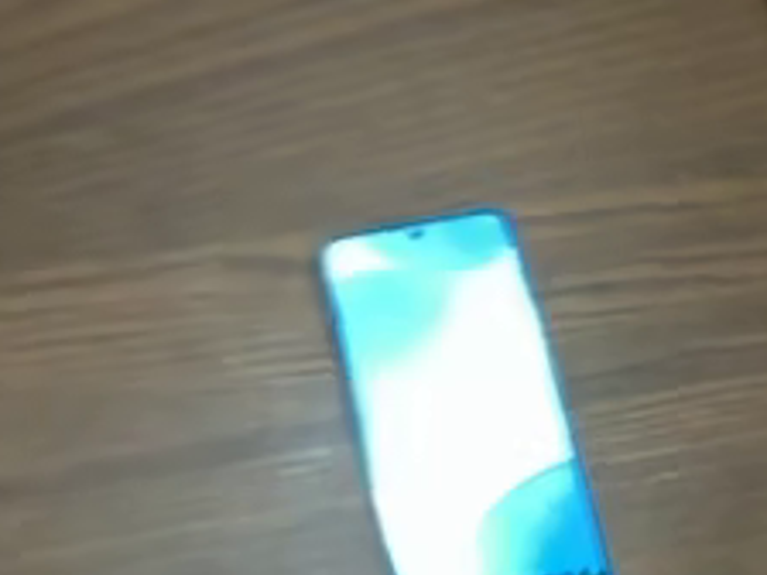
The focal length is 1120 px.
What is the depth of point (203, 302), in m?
0.40
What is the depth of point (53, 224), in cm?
40.1
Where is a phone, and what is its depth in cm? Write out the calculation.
Location: (477, 480)
Edge pixels: (366, 458), (563, 401)
Size in the image = sqrt((563 - 366)^2 + (458 - 401)^2) = 205 px
True size ≈ 7.6 cm
Distance from the camera = focal length * true size / size in the image = 1120 * 7.6 / 205 = 41.5 cm
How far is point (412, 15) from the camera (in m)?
0.44
